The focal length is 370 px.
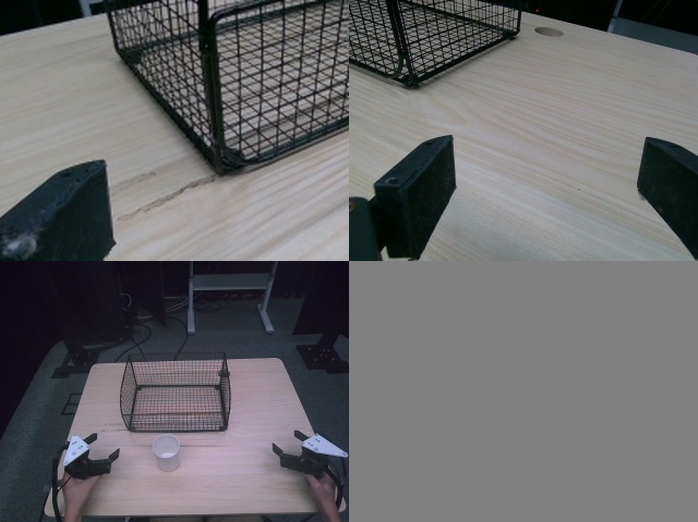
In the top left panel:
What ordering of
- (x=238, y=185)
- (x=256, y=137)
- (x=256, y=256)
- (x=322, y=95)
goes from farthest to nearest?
(x=322, y=95) > (x=256, y=137) > (x=238, y=185) > (x=256, y=256)

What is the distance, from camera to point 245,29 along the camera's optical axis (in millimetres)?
401

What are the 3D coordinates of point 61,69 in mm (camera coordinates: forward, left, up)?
(366, 102, 56)

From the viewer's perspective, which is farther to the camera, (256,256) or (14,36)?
(14,36)

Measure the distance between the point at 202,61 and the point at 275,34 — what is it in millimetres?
245

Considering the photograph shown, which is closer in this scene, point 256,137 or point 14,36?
point 256,137

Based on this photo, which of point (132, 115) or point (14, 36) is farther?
point (14, 36)

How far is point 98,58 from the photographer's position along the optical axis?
0.379m

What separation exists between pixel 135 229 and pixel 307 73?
0.201 metres

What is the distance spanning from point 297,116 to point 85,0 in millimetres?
1913

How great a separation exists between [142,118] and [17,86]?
13.2 centimetres

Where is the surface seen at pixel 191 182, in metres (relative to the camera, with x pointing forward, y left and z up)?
(0.217, -0.011, -0.031)

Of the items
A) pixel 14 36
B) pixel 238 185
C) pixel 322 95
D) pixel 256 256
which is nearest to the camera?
pixel 256 256

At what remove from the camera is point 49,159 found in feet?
0.834

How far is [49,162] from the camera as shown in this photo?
25.2cm

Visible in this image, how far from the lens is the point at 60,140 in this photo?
0.889 feet

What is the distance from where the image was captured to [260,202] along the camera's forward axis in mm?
195

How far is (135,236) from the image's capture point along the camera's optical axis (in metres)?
0.190

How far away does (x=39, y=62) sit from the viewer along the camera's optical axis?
1.265 ft

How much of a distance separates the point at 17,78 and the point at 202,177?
225 millimetres

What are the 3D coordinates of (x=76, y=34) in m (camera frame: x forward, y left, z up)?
(0.440, 0.106, 0.106)

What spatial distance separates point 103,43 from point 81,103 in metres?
0.123

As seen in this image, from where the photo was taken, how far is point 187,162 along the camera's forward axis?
0.232 m
